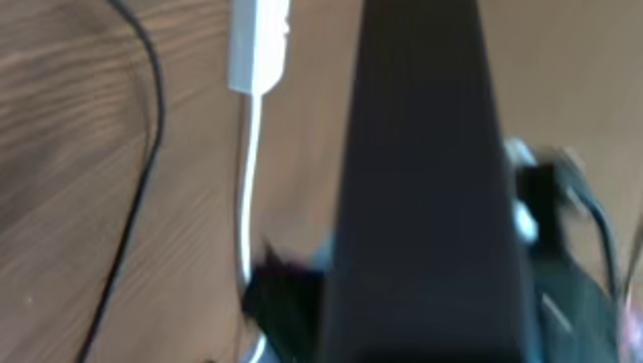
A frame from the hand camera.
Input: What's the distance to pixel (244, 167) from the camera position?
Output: 0.628 m
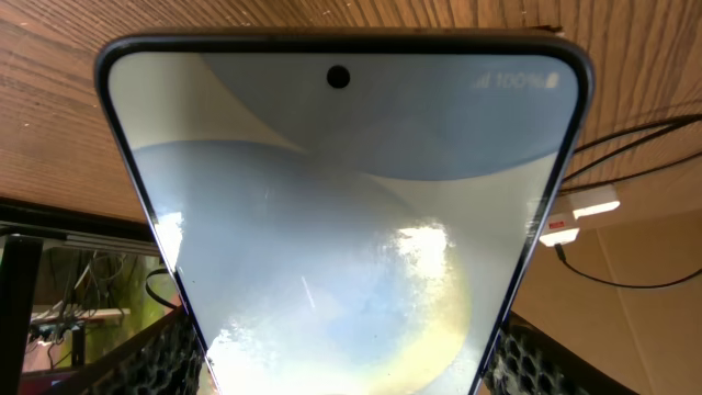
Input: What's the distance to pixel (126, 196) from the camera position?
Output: 0.307 m
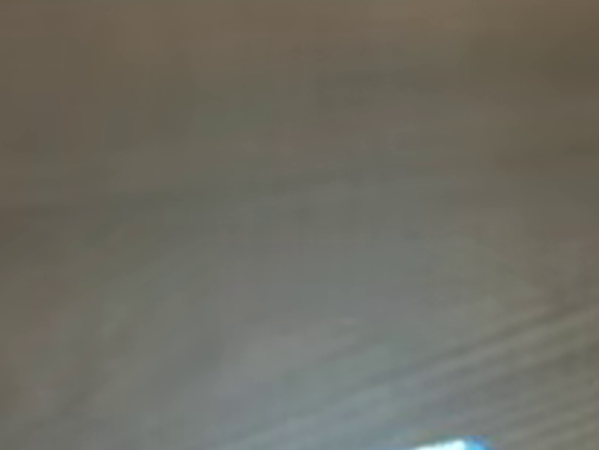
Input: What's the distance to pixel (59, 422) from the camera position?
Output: 0.420 m
